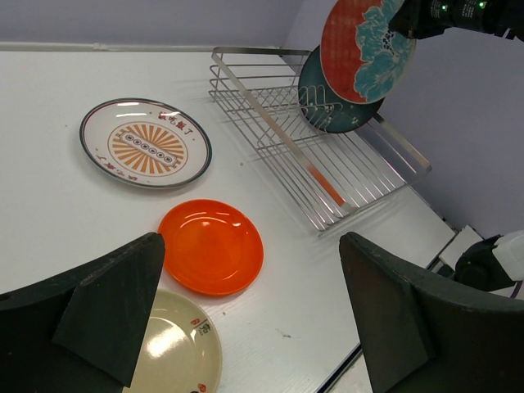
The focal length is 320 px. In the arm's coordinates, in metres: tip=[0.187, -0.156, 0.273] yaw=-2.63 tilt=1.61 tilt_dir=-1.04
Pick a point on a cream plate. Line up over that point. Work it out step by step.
Cream plate: at (181, 352)
Going straight down, the gripper lands at: (162, 372)
Error right in the image ~ 0.016 m
Error up in the image ~ 0.023 m
Image right, in the arm's axes = (cos(yaw), sin(yaw)) = (cos(-2.63), sin(-2.63)) = (-0.872, -0.490)
Image up, in the arm's axes = (-sin(yaw), cos(yaw)) = (0.490, -0.872)
Move = error right * image right + error up * image up = 0.016 * (-0.872, -0.490) + 0.023 * (0.490, -0.872) = (-0.003, -0.028) m
Target = tip + move = (0.187, -0.156) + (-0.003, -0.028) = (0.184, -0.184) m
Distance to move = sqrt((-0.003)**2 + (-0.028)**2) = 0.028 m
Lined up to begin with (within 0.02 m)? 0.028 >= 0.02, so no
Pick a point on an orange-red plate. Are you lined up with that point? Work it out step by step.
Orange-red plate: at (214, 243)
Going straight down, the gripper lands at: (162, 372)
Error right in the image ~ 0.038 m
Error up in the image ~ 0.171 m
Image right, in the arm's axes = (cos(yaw), sin(yaw)) = (cos(-2.63), sin(-2.63)) = (-0.872, -0.490)
Image up, in the arm's axes = (-sin(yaw), cos(yaw)) = (0.490, -0.872)
Move = error right * image right + error up * image up = 0.038 * (-0.872, -0.490) + 0.171 * (0.490, -0.872) = (0.051, -0.168) m
Target = tip + move = (0.187, -0.156) + (0.051, -0.168) = (0.238, -0.324) m
Distance to move = sqrt(0.051**2 + (-0.168)**2) = 0.176 m
Lined up (within 0.02 m)? 0.176 >= 0.02, so no
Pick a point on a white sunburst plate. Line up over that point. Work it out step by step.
White sunburst plate: at (144, 142)
Going straight down, the gripper lands at: (162, 372)
Error right in the image ~ -0.097 m
Error up in the image ~ 0.328 m
Image right, in the arm's axes = (cos(yaw), sin(yaw)) = (cos(-2.63), sin(-2.63)) = (-0.872, -0.490)
Image up, in the arm's axes = (-sin(yaw), cos(yaw)) = (0.490, -0.872)
Move = error right * image right + error up * image up = -0.097 * (-0.872, -0.490) + 0.328 * (0.490, -0.872) = (0.245, -0.238) m
Target = tip + move = (0.187, -0.156) + (0.245, -0.238) = (0.432, -0.394) m
Distance to move = sqrt(0.245**2 + (-0.238)**2) = 0.342 m
Lined up to begin with (within 0.02 m)? 0.342 >= 0.02, so no
